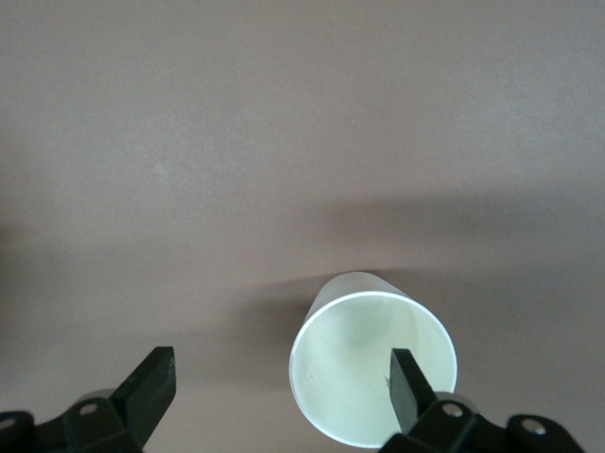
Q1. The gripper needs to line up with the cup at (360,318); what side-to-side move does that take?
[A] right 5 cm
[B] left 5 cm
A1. [A] right 5 cm

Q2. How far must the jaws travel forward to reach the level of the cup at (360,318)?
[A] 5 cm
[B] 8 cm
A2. [B] 8 cm

